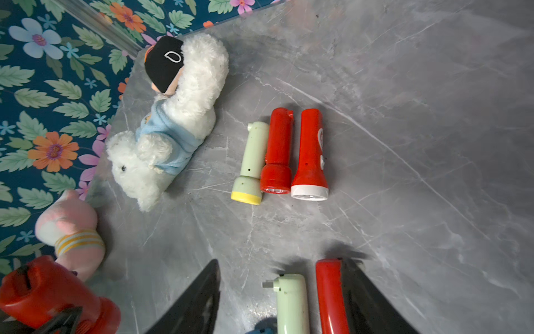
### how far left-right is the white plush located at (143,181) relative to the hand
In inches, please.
9.1 to the left

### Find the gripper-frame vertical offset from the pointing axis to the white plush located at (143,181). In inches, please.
3.2 down

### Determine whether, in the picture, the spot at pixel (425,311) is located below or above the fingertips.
below

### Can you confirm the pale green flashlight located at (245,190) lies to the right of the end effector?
no

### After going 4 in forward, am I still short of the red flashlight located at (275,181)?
yes

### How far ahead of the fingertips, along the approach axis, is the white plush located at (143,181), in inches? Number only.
8.2

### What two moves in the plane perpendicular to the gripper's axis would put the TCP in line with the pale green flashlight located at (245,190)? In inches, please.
1.7 to the left and 2.5 down

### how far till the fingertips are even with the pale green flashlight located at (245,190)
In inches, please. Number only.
6.2

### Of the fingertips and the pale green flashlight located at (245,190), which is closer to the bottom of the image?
the fingertips

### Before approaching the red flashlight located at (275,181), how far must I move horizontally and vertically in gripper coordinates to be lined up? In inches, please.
0.1 to the left and 1.8 down

